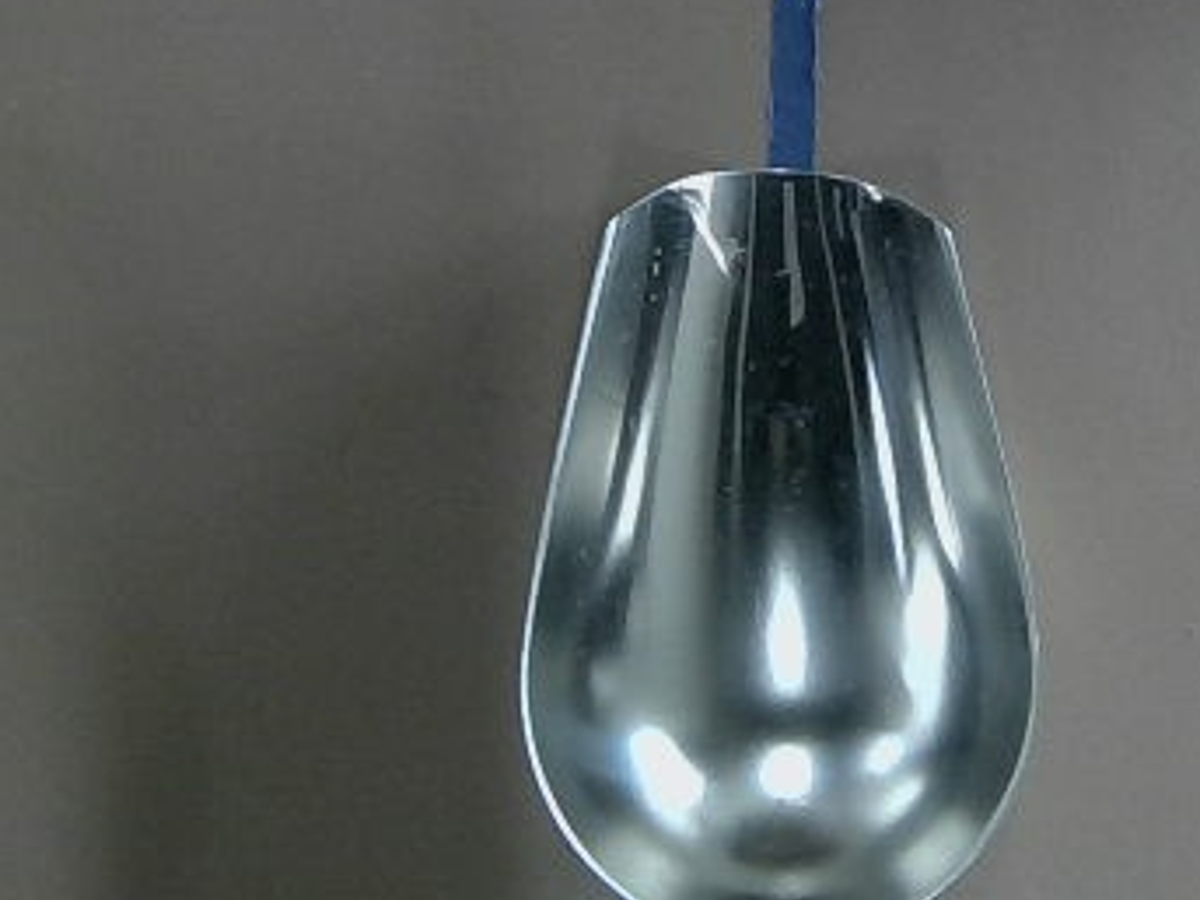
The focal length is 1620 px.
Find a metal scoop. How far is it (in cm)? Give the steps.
Pixel: (778, 625)
Opposite edges: (530, 621), (1030, 621)
Size in pixels = 1030 - 530 = 500 px
Actual size ≈ 9.9 cm
Depth = focal length × actual size / size in pixels = 1620 × 9.9 / 500 = 32.1 cm
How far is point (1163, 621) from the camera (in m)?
0.35
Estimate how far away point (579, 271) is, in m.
0.34
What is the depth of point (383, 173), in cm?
34.1
